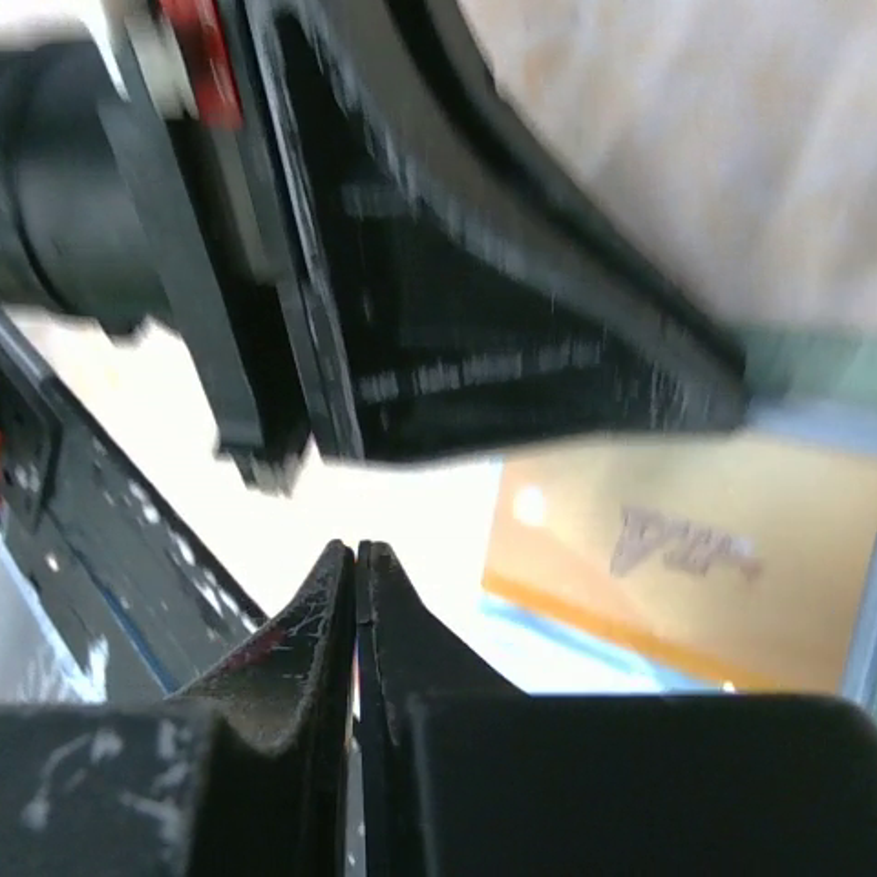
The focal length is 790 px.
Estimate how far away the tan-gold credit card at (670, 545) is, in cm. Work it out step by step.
Actual size ≈ 9.3 cm
Opposite edges: (495, 510), (864, 584)
Size in pixels = sqrt((864 - 495)^2 + (584 - 510)^2) = 376 px
Depth = focal length * actual size / size in pixels = 790 * 9.3 / 376 = 19.5 cm
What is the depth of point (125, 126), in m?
0.112
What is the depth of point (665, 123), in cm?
18.7
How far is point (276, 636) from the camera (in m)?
0.095
